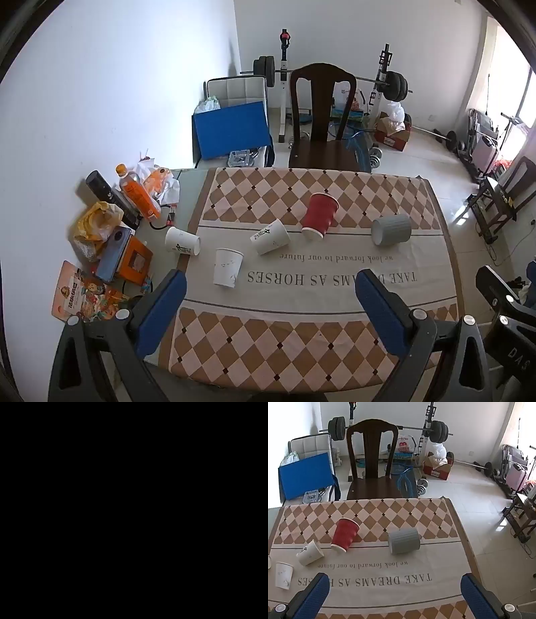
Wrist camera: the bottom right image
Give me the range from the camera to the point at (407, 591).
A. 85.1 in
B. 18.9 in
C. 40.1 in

B

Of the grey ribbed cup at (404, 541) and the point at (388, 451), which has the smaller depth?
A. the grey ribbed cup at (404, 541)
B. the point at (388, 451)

A

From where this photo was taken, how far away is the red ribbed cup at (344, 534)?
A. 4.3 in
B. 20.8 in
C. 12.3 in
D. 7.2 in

B

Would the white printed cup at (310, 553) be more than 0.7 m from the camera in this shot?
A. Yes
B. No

B

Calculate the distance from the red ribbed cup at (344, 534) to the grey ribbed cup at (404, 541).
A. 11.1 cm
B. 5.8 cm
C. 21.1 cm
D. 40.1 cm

C

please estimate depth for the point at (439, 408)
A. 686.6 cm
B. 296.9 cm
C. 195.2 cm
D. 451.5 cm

C

